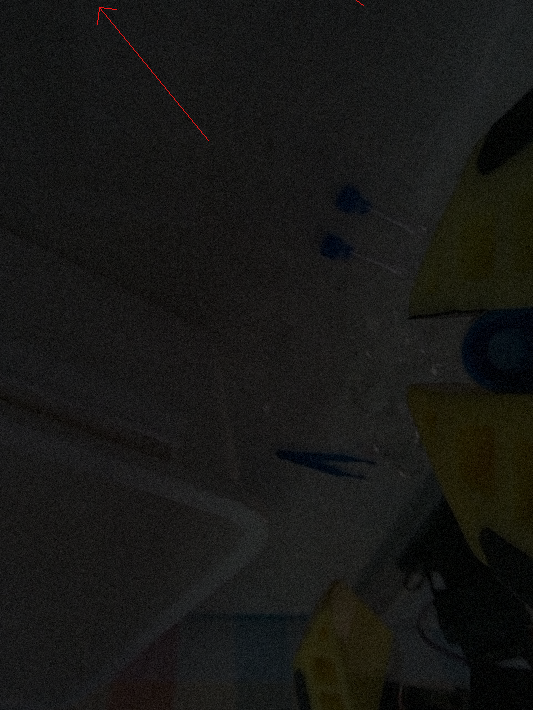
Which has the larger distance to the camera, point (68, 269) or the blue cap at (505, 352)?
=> Point (68, 269).
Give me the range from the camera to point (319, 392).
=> About 393 millimeters.
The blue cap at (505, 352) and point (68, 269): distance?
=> About 278 millimeters.
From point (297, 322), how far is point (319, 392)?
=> About 80 millimeters.
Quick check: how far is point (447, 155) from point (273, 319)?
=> About 162 millimeters.
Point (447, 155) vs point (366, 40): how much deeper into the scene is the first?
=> About 40 millimeters.
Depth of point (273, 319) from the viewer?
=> About 342 millimeters.
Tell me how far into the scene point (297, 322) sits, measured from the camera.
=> About 345 millimeters.
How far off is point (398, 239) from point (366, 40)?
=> About 121 millimeters.
